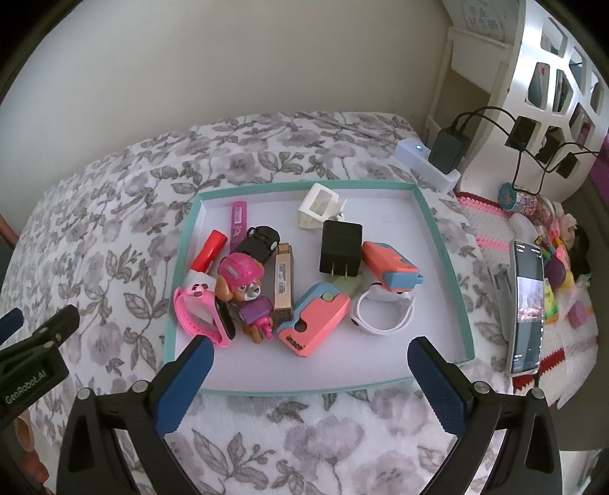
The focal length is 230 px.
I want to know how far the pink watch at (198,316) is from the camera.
approximately 20.1 centimeters

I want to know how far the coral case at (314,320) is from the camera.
approximately 20.2 centimeters

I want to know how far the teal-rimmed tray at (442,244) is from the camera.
approximately 23.6 centimeters

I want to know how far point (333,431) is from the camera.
approximately 17.3 centimeters

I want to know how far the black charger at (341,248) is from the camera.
approximately 21.8 centimeters

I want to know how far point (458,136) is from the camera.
approximately 24.4 centimeters

